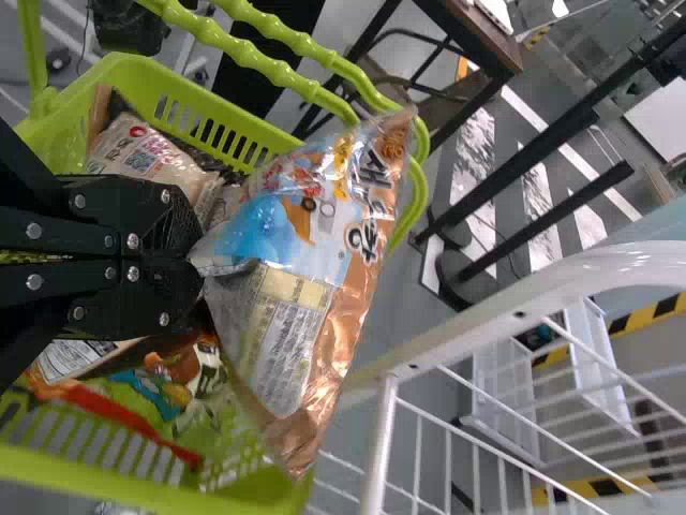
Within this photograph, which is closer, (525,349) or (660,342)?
(660,342)

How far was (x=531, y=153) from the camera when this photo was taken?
169.3cm

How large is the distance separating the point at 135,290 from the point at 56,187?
0.04 metres

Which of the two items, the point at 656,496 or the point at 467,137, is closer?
the point at 656,496

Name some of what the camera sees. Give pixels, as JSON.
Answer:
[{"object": "green basket", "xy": [173, 102]}]

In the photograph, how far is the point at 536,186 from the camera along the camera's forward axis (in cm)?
358.8

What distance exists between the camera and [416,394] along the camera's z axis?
1.62 meters

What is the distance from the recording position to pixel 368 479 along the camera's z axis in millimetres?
219

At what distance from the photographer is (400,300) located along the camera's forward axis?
5.833ft

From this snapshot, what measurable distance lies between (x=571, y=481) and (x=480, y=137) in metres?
2.59

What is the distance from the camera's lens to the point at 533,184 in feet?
11.71

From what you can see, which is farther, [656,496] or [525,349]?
[525,349]

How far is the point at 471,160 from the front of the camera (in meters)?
3.01

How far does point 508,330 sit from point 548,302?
27 mm

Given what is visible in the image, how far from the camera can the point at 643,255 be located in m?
0.17

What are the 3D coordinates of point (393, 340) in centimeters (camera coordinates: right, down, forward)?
(17.9, 33.3, 164.3)

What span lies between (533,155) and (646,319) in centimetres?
78.2

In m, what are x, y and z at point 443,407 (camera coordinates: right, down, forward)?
(0.379, 0.605, 1.673)
